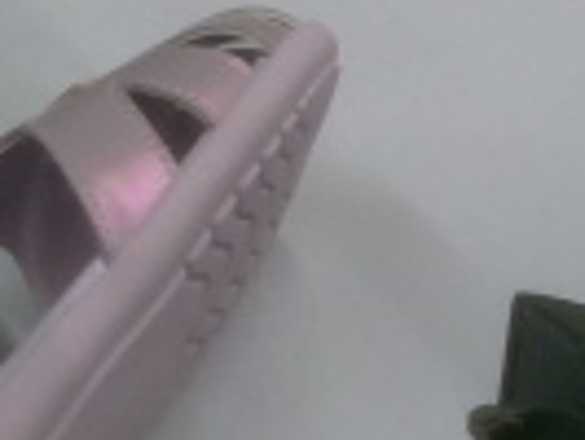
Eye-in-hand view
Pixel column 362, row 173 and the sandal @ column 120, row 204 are 12.2cm apart.
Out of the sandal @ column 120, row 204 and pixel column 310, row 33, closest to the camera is the sandal @ column 120, row 204.
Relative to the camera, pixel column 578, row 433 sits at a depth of 8.1cm.
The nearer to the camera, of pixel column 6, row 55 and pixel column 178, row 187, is pixel column 178, row 187.
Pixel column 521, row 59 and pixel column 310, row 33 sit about 13.8cm from each other.
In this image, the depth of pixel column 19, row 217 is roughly 16.6cm.
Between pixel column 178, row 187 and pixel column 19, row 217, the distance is 3.8cm.
